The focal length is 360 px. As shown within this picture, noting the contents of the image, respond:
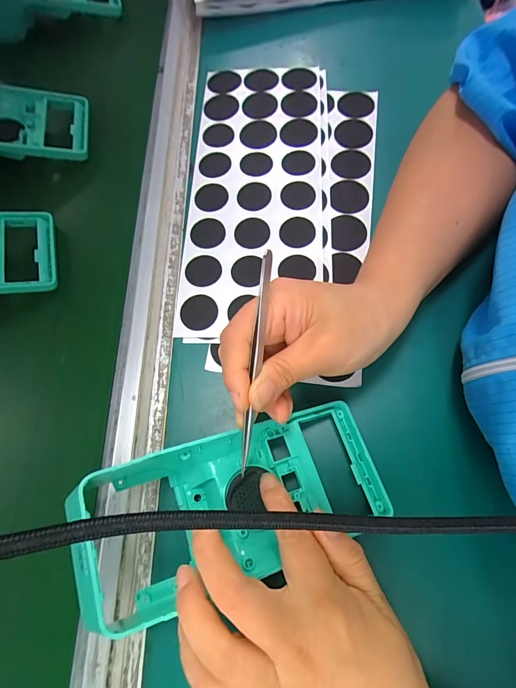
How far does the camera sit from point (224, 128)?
14.11 inches

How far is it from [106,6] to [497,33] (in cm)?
43.5

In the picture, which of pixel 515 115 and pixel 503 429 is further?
pixel 515 115

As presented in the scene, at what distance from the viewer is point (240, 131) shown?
1.174ft

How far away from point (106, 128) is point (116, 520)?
26.51 inches

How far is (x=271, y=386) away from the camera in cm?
19.4

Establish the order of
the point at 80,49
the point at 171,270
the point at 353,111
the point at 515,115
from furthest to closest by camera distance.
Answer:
the point at 80,49, the point at 353,111, the point at 171,270, the point at 515,115

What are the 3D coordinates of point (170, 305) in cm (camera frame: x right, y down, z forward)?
(-7.2, -3.0, 29.6)

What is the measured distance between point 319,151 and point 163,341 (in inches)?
8.84

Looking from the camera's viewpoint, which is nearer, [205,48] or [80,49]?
[205,48]

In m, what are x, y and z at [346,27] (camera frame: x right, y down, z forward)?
(0.095, -0.338, 0.411)

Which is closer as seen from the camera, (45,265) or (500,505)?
(500,505)

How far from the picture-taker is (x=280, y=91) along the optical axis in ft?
1.22

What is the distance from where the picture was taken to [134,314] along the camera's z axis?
0.30 meters

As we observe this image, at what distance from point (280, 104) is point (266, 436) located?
0.32 m

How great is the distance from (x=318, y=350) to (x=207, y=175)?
0.734 ft

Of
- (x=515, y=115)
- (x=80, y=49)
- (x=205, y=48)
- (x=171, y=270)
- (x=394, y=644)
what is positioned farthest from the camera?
(x=80, y=49)

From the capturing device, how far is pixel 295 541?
18.3 centimetres

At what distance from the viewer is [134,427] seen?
0.847ft

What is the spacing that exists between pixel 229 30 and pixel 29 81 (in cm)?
28.5

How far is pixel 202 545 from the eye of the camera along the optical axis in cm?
17.0

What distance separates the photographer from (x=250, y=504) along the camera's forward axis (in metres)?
0.21

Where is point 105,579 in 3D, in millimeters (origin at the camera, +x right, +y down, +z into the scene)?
(-98, 152, 222)
